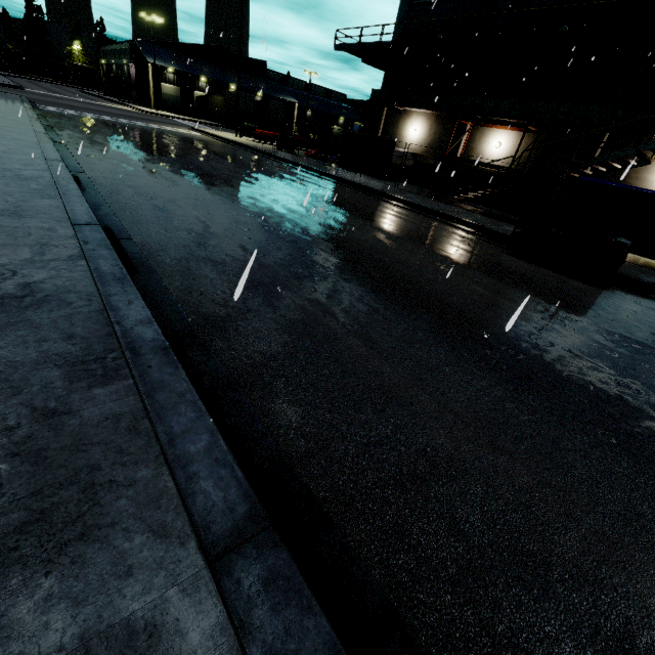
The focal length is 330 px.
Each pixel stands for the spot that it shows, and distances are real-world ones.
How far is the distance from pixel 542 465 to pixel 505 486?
21.1 inches

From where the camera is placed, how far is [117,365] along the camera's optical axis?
2459mm

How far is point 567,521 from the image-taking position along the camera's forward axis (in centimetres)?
235

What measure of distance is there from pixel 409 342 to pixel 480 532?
2.29 metres

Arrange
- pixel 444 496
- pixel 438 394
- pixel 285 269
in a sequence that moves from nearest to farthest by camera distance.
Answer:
pixel 444 496, pixel 438 394, pixel 285 269

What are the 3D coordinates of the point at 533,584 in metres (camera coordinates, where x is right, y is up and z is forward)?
(1.22, -1.53, 1.94)

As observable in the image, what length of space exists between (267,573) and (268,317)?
2832mm

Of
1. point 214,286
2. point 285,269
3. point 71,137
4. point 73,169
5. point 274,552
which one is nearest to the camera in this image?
point 274,552

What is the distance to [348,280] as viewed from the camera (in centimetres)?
552

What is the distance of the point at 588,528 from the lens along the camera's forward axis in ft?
7.66

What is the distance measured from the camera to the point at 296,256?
608 cm

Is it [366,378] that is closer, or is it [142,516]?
[142,516]

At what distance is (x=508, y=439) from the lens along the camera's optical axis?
2961 mm

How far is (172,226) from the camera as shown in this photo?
6.19 m

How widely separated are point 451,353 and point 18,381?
4.08 m

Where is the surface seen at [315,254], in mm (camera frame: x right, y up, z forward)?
(-230, 1428, 6391)

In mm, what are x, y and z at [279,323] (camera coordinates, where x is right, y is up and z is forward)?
(-570, 43, 3924)

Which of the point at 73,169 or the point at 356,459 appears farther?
the point at 73,169

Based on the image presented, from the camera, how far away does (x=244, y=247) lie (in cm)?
597

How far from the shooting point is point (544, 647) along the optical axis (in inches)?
66.6

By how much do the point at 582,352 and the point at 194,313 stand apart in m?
5.43

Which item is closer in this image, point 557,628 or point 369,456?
point 557,628

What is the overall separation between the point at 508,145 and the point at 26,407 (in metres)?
25.7
